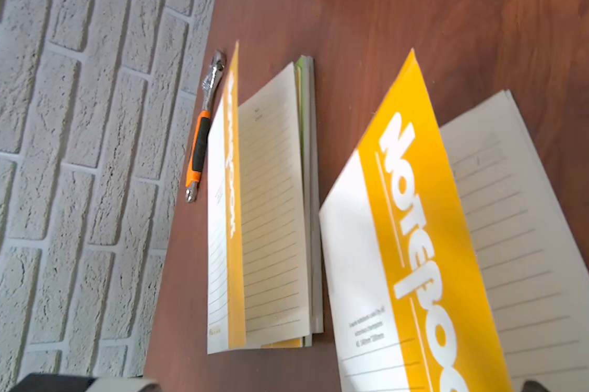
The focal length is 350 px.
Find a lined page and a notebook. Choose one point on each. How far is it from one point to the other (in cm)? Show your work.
Lined page: at (275, 263), depth ≈ 26.2 cm
Notebook: at (264, 297), depth ≈ 26.3 cm
Gap across the image ≈ 2.6 cm
Depth gap = 26.3 - 26.2 = 0.1 cm
Straight-line distance = sqrt(gap across the image^2 + depth gap^2) = sqrt(2.6^2 + 0.1^2) = 2.6 cm
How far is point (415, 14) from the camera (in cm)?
21.8
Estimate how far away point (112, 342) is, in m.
0.587
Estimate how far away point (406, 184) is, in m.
0.150
